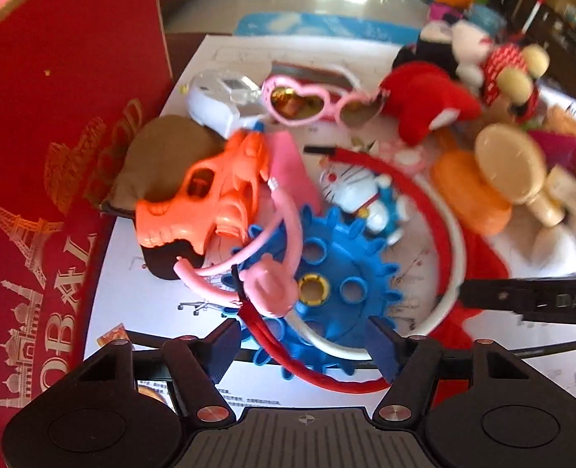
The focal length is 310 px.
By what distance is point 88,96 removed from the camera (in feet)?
0.597

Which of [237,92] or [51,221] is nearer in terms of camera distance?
[51,221]

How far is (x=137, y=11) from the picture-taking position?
0.657 ft

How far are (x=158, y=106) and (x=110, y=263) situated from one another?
0.183 meters

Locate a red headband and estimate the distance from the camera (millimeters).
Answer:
(421, 197), 220 millimeters

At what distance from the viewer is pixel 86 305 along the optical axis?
20.9 cm

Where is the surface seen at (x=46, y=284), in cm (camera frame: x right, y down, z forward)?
(-16.7, 3.2, 16.3)

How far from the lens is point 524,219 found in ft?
0.851

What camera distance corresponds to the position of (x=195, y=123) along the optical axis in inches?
10.41

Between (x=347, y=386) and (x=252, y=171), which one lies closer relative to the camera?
(x=347, y=386)

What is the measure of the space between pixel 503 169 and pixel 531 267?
0.361 ft

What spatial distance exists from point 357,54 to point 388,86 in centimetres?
14.3

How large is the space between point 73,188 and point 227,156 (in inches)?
4.92

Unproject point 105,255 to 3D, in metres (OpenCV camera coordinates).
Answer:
(-0.157, 0.017, 0.232)

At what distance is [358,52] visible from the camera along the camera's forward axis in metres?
0.376

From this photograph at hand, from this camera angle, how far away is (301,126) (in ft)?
0.992

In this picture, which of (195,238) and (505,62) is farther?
(505,62)

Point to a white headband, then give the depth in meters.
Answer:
[455,258], 0.207 meters

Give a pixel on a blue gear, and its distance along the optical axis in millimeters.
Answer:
(333, 283), 215 millimeters

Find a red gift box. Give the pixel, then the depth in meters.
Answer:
(42, 174), 0.151 meters

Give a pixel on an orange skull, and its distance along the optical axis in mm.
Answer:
(200, 199), 225 mm

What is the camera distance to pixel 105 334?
0.203 meters
